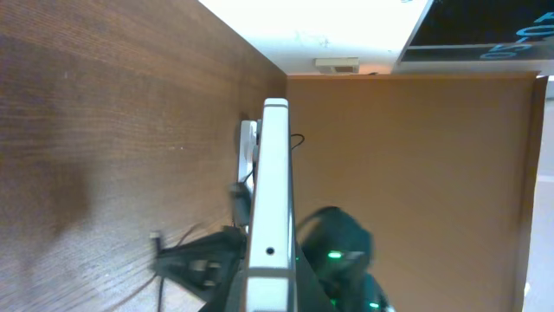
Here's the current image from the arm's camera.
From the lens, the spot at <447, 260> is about 0.900 m away.
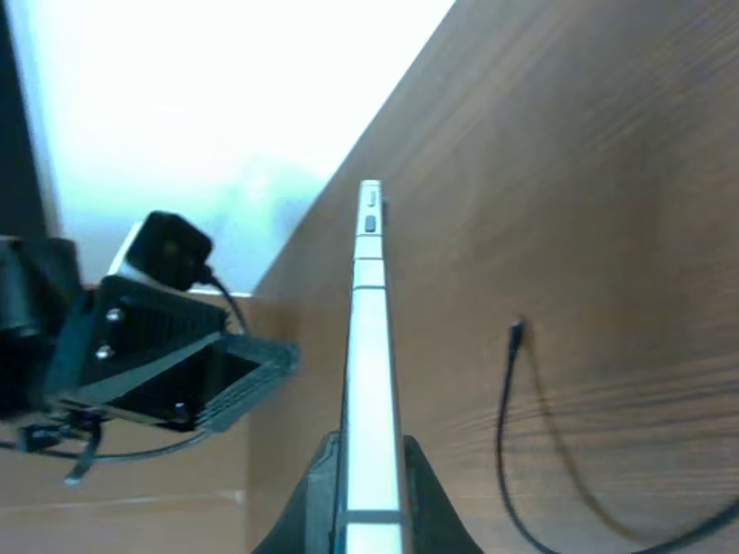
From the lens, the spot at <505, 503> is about 0.345 m away.
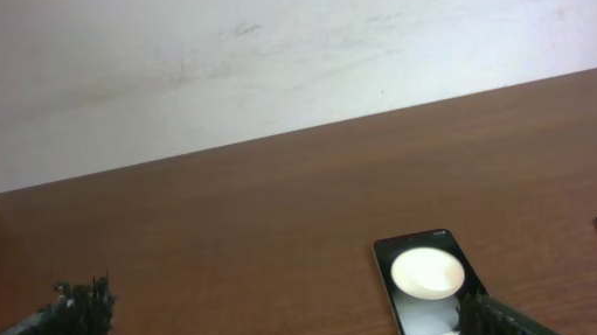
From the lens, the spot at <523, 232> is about 0.329 m away.
